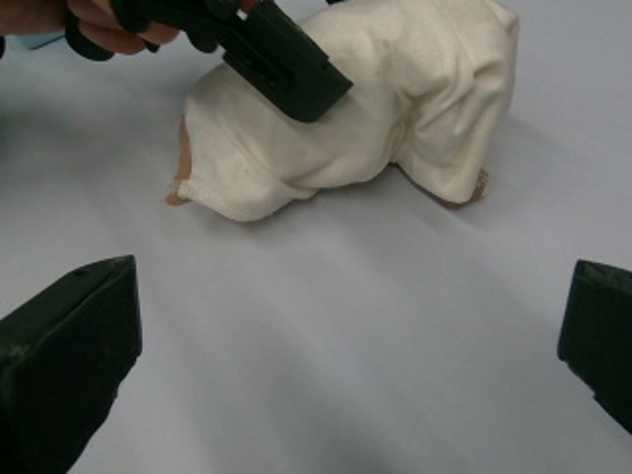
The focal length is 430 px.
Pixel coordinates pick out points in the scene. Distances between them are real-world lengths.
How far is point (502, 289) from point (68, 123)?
25.5 centimetres

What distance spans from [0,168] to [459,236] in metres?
0.25

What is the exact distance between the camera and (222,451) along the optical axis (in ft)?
0.45

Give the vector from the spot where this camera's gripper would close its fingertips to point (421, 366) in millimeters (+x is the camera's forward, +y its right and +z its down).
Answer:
(34, 30, 37)

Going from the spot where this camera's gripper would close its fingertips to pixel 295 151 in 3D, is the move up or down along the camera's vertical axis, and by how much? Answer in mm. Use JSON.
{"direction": "up", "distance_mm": 41}

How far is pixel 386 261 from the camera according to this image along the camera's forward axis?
173 millimetres

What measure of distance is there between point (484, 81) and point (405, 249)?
2.68 inches

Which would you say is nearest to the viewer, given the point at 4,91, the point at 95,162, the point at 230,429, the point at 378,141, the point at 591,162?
the point at 230,429

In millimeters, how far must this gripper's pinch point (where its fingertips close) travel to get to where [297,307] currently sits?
58

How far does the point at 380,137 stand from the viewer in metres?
0.17

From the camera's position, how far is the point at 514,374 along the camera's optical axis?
14.2 cm

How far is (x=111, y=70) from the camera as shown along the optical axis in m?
0.29

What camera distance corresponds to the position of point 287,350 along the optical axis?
0.15 metres

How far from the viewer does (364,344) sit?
0.502ft

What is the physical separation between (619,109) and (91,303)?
0.805 feet

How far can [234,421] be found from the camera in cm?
14.1

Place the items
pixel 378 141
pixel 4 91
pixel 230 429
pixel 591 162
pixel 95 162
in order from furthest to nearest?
pixel 4 91, pixel 95 162, pixel 591 162, pixel 378 141, pixel 230 429

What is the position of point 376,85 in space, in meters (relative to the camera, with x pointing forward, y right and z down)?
(0.151, 0.021, -0.053)

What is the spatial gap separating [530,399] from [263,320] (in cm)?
9.3

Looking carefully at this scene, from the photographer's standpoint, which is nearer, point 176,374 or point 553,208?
point 176,374

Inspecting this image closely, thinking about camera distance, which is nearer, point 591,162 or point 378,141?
point 378,141

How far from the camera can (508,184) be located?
19.0 cm

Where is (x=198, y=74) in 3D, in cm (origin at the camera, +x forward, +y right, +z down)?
(27.1, -7.5, -10.4)

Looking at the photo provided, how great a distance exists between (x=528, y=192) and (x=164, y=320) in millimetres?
161

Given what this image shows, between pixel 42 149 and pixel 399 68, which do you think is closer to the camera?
pixel 399 68

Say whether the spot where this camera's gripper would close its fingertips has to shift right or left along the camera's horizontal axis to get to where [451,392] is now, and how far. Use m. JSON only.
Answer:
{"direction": "right", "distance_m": 0.038}

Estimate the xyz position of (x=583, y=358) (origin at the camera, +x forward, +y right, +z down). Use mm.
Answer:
(75, 46, 21)
